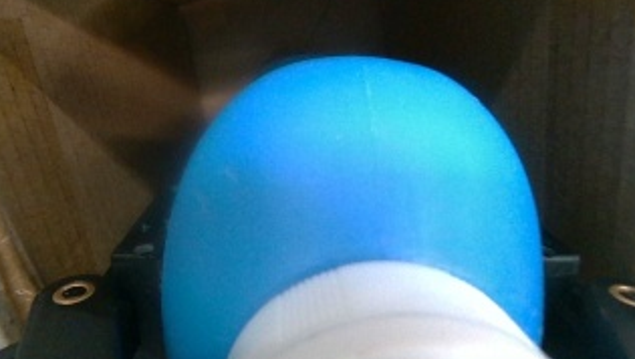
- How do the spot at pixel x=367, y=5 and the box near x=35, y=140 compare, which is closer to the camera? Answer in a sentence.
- It looks like the box near x=35, y=140 is nearer.
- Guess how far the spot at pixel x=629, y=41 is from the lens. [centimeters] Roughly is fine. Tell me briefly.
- 7 centimetres, roughly.
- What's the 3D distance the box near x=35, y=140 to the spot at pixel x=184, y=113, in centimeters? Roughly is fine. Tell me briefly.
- approx 10 centimetres
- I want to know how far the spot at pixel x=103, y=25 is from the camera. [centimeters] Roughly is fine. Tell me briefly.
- 11 centimetres, roughly.
